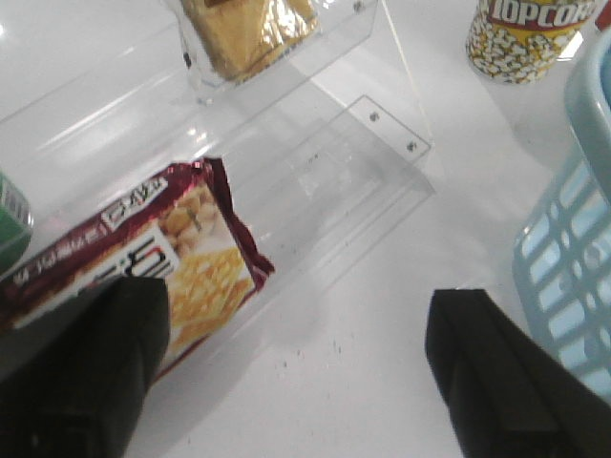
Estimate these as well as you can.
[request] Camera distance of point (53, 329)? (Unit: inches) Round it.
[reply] 3 in
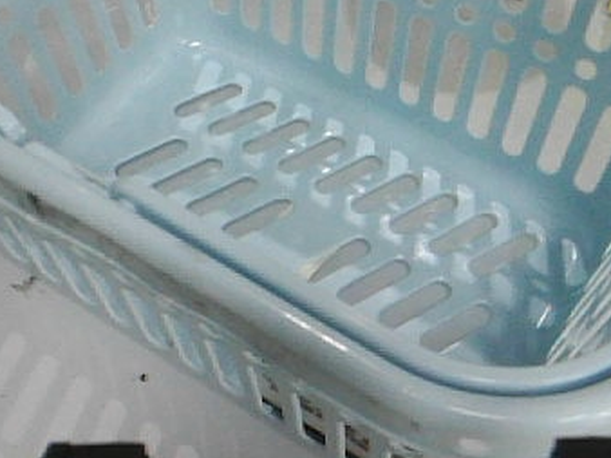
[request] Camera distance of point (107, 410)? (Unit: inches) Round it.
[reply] 15 in
